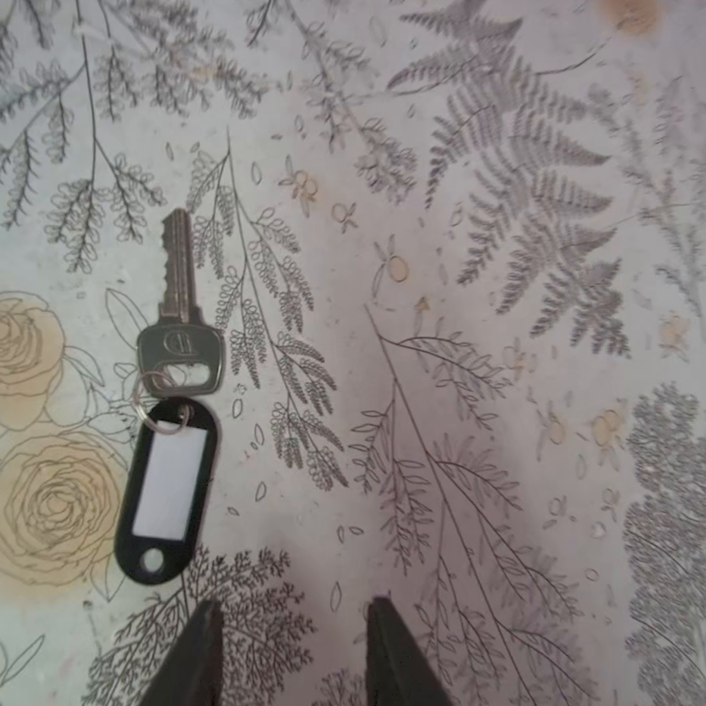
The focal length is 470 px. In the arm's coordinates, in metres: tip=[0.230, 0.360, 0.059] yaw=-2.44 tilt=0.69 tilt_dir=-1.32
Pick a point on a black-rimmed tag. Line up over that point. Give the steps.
Black-rimmed tag: pixel (171, 492)
Going straight down, the gripper lands at: (236, 568)
Error right in the image ~ -0.020 m
Error up in the image ~ 0.021 m
Image right, in the arm's axes = (cos(yaw), sin(yaw)) = (cos(-2.44), sin(-2.44)) = (-0.764, -0.645)
Image up, in the arm's axes = (-sin(yaw), cos(yaw)) = (0.645, -0.764)
Move = error right * image right + error up * image up = -0.020 * (-0.764, -0.645) + 0.021 * (0.645, -0.764) = (0.029, -0.003) m
New position = tip + move = (0.230, 0.360) + (0.029, -0.003) = (0.259, 0.357) m
Length of the move = sqrt(0.029**2 + (-0.003)**2) = 0.029 m
Lined up before the move (within 0.02 m)? 0.029 >= 0.02, so no
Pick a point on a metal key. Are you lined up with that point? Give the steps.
Metal key: pixel (182, 320)
Going straight down, the gripper lands at: (236, 568)
Error right in the image ~ -0.018 m
Error up in the image ~ 0.067 m
Image right, in the arm's axes = (cos(yaw), sin(yaw)) = (cos(-2.44), sin(-2.44)) = (-0.764, -0.645)
Image up, in the arm's axes = (-sin(yaw), cos(yaw)) = (0.645, -0.764)
Move = error right * image right + error up * image up = -0.018 * (-0.764, -0.645) + 0.067 * (0.645, -0.764) = (0.057, -0.040) m
New position = tip + move = (0.230, 0.360) + (0.057, -0.040) = (0.287, 0.320) m
Length of the move = sqrt(0.057**2 + (-0.040)**2) = 0.070 m
Lined up (within 0.02 m)? 0.070 >= 0.02, so no
